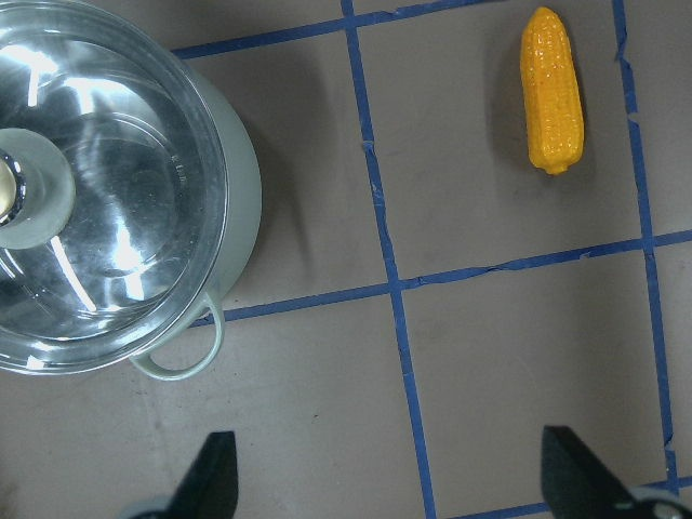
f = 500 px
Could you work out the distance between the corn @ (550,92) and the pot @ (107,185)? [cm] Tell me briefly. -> The corn @ (550,92) and the pot @ (107,185) are 37.1 cm apart.
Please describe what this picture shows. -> The picture shows a pale pot with a transparent lid and a yellow-orange ear of corn on a brown surface marked with a grid of blue lines, with dark gripper fingers visible at the bottom edge.
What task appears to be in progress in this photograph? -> A robotic or hand-held gripper appears to be positioned to manipulate the objects on the surface, possibly to pick one of them up.
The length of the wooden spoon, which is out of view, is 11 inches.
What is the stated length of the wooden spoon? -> 11 inches
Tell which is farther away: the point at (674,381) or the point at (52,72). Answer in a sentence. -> Seen from the camera, of the point at (674,381) and the point at (52,72) the further one is the point at (674,381).
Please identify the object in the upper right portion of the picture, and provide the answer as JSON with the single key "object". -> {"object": "yellow-orange ear of corn"}
